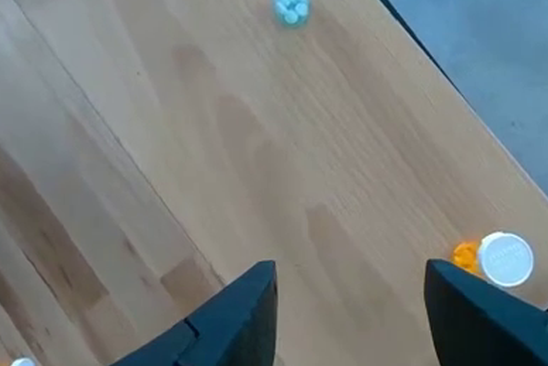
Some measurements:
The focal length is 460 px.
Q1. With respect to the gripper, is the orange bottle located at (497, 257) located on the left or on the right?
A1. right

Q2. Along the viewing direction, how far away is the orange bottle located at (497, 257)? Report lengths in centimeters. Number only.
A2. 23.9

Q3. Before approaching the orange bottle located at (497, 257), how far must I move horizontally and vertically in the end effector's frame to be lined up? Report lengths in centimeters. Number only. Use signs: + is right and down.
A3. (8.4, 5.6)

